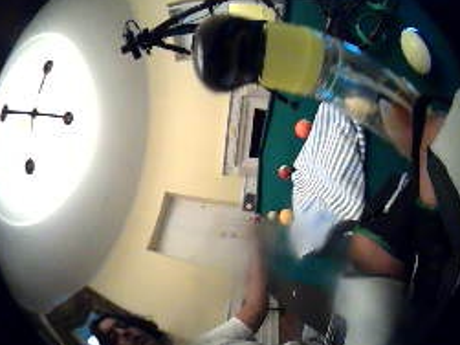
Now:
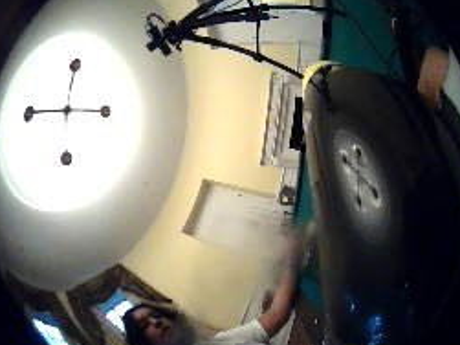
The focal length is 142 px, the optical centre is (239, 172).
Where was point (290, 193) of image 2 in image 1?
[253, 200]
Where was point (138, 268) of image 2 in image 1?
[106, 289]
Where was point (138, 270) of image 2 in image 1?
[107, 291]
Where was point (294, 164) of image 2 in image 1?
[254, 171]
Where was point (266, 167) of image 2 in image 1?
[228, 177]
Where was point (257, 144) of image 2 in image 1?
[218, 155]
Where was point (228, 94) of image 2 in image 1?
[190, 106]
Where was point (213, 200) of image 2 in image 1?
[177, 214]
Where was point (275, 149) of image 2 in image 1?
[236, 159]
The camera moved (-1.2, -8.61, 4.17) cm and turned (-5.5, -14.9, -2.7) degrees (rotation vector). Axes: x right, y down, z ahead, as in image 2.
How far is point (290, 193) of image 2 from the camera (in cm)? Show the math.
In image 1: (253, 200)
Lens distortion: small
Corrected for the turn = (253, 200) rotated by (5.5, 14.9, 2.7) degrees = (291, 189)
Shift in y = 189 - 193 = -4 px, too small to triangulate
Depth by eye: about 277.3 cm
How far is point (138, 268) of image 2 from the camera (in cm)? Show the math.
In image 1: (106, 289)
Lens distortion: too large to triangulate
Depth by eye: about 219.9 cm
